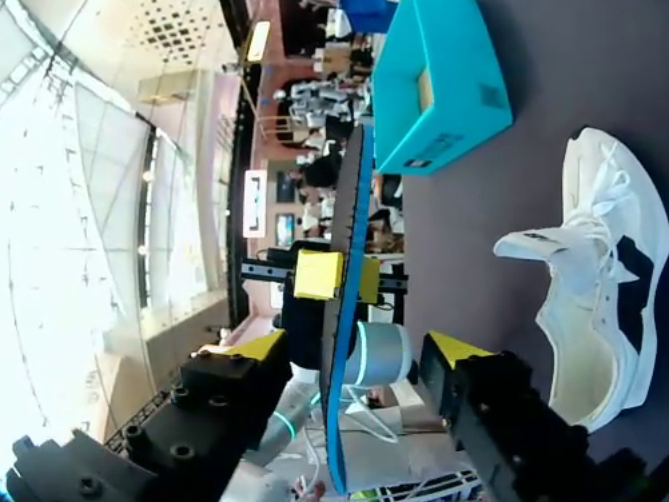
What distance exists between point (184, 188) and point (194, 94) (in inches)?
88.66

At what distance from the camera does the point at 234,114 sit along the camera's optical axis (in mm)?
6329

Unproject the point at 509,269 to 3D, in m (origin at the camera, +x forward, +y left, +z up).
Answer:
(0.380, -0.273, -0.033)

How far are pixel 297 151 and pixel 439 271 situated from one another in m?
6.63

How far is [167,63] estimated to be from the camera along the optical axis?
4.73 metres

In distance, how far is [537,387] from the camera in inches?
11.37

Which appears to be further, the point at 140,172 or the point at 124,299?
the point at 140,172

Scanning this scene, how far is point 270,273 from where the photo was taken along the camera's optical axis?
0.22m

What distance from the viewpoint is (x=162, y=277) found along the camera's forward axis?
17.891 feet

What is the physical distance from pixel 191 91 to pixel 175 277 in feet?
14.18

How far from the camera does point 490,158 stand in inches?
16.08

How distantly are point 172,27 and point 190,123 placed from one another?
7.955 ft

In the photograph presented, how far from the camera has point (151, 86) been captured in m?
4.68

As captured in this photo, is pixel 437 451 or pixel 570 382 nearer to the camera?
pixel 570 382

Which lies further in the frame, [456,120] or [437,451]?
[437,451]

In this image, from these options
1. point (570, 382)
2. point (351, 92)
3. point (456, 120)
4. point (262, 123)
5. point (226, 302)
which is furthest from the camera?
point (226, 302)

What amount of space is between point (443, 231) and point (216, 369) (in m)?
0.62

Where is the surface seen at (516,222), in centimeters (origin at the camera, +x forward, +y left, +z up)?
(35.9, -27.2, 4.0)

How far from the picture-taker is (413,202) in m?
0.82

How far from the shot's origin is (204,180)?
6.24m

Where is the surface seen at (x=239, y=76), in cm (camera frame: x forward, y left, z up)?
(585.0, 250.4, 433.5)

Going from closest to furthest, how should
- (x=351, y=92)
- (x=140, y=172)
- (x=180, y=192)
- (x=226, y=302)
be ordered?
(x=351, y=92) → (x=140, y=172) → (x=180, y=192) → (x=226, y=302)

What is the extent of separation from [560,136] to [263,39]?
675.8 cm
